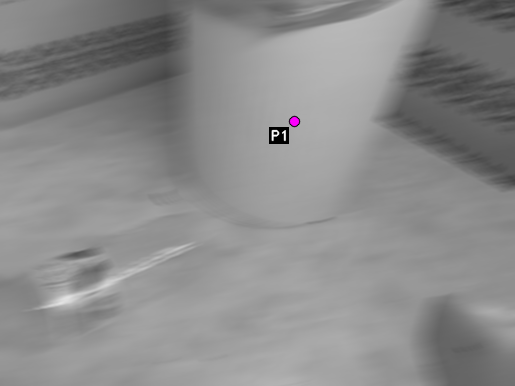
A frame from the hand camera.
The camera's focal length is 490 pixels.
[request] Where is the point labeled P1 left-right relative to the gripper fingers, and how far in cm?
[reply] Right by 8.7 cm
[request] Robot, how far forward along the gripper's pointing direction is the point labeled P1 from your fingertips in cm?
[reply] 35.1 cm
